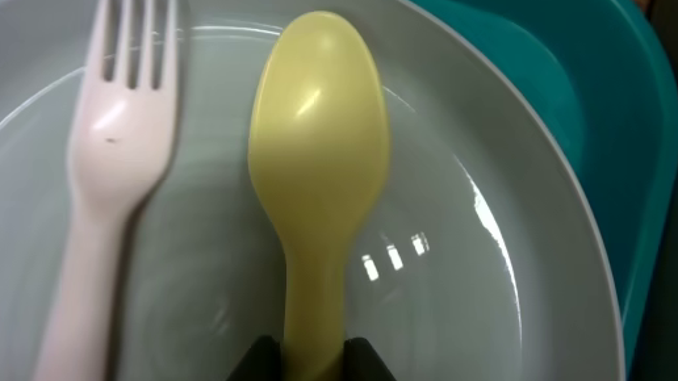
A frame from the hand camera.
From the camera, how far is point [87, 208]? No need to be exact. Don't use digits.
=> one hundred seven millimetres
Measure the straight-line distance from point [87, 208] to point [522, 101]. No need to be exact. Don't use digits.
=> one hundred sixteen millimetres
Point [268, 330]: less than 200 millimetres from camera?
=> yes
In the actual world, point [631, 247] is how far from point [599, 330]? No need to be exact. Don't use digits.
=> twenty-four millimetres
